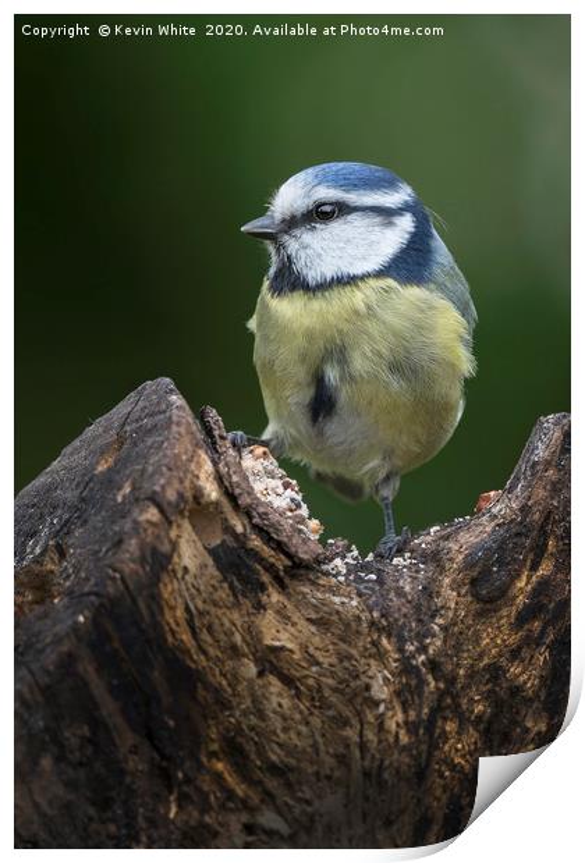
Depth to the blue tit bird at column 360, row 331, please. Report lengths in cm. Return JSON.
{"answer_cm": 33.1}
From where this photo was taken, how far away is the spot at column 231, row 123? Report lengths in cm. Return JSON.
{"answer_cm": 30.2}
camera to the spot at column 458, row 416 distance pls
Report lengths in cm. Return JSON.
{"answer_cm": 34.0}
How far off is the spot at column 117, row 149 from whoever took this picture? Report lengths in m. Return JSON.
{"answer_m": 0.295}
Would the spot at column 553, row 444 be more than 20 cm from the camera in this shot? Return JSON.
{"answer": true}
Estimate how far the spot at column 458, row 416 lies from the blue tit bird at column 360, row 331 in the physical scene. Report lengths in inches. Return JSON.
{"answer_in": 1.0}
